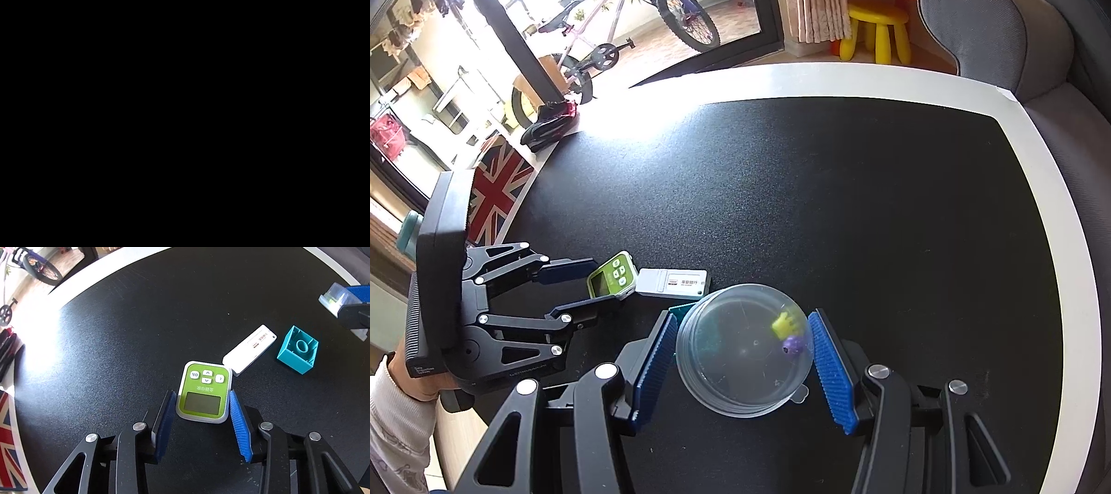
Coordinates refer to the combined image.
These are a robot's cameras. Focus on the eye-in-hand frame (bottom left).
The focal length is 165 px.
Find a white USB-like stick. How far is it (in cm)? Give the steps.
Location: (249, 353)
Edges: (242, 341), (257, 358)
Size in pixels = √((257 − 242)² + (358 − 341)²) = 23 px
Real size ≈ 2.0 cm
Depth = focal length × real size / size in pixels = 165 × 2.0 / 23 = 14.3 cm
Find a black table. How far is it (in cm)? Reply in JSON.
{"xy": [147, 323], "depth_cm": 16.5}
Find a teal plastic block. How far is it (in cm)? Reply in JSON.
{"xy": [298, 350], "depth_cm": 12.7}
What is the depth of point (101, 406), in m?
0.12
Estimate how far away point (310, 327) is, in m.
0.17
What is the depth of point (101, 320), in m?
0.17
